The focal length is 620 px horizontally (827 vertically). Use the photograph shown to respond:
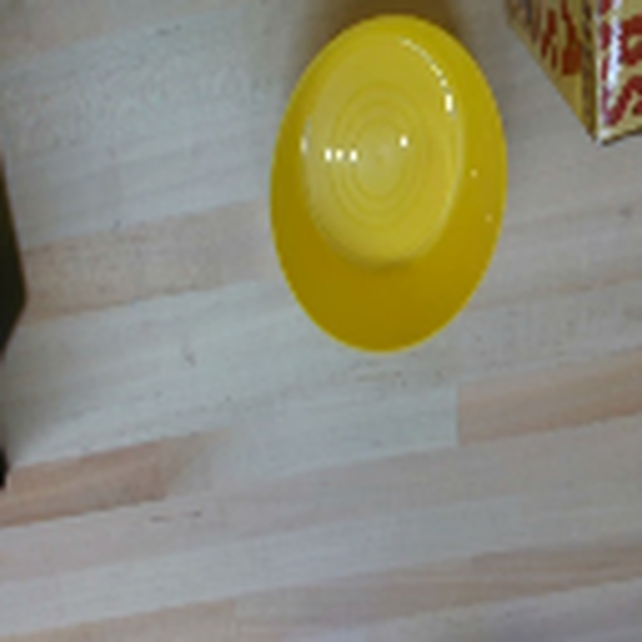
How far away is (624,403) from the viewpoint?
0.399m

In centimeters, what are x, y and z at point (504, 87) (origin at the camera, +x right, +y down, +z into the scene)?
(9.7, -9.2, 33.1)

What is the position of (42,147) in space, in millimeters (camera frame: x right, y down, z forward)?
(-152, -70, 340)

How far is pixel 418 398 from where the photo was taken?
15.67 inches

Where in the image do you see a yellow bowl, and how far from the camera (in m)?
(388, 183), 0.346 m

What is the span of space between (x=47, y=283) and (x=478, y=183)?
0.251m

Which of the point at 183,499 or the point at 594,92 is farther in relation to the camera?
the point at 183,499

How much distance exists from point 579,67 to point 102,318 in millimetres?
280

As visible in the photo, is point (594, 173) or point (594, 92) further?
point (594, 173)

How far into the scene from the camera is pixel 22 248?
360mm

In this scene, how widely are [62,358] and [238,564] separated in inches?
6.39

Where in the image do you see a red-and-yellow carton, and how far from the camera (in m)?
(584,57), 0.214 m

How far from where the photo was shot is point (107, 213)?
35.4cm

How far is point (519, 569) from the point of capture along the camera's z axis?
447 millimetres

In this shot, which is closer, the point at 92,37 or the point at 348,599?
the point at 92,37

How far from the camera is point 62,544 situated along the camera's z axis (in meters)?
0.437

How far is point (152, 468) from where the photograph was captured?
41.6 centimetres

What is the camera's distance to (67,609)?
0.459m

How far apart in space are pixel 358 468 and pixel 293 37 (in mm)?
211
